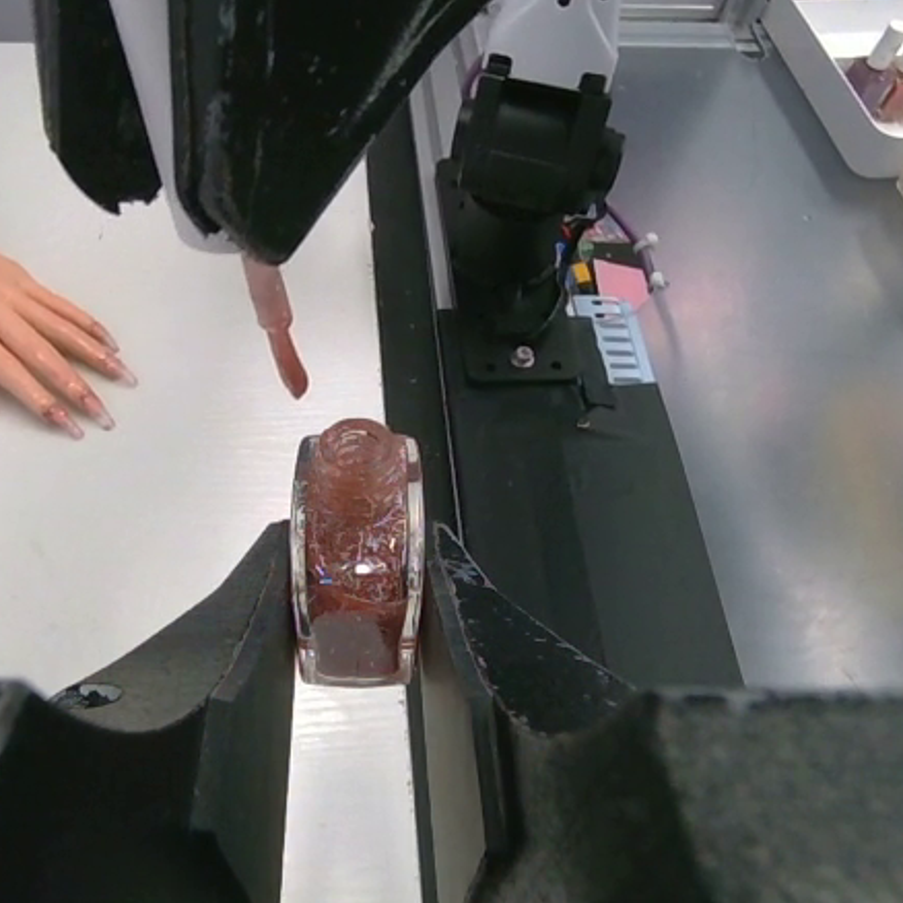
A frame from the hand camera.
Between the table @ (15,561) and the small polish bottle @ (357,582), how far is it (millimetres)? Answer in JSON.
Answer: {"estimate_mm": 345}
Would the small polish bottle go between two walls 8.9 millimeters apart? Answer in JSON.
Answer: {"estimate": false}
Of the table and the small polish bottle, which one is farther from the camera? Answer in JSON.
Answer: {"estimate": "table"}
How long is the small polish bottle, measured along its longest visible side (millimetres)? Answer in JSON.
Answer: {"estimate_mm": 45}
